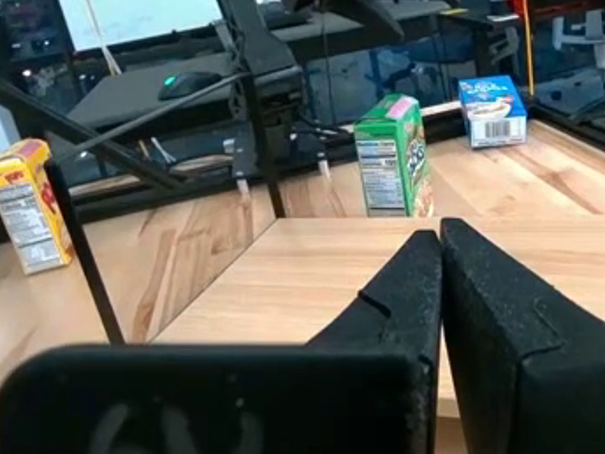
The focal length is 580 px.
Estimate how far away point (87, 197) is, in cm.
73.6
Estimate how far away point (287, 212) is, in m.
0.643
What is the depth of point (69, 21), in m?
3.159
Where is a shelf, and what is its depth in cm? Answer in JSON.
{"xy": [553, 264], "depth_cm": 37.8}
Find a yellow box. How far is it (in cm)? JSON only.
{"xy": [27, 206], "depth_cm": 56.6}
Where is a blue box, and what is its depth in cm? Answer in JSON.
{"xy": [491, 113], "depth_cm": 71.6}
